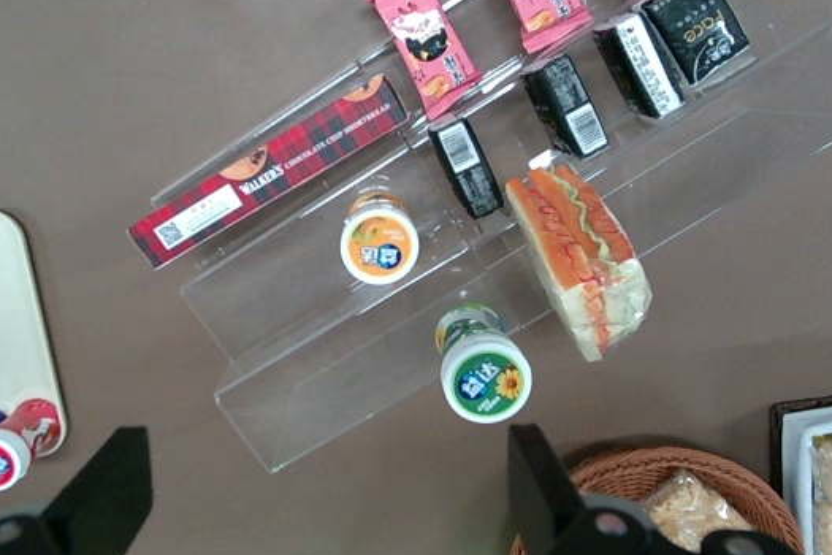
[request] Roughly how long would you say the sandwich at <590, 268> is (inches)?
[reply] 5.1
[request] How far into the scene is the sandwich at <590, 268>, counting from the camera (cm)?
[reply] 34.9
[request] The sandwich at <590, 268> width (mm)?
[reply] 54
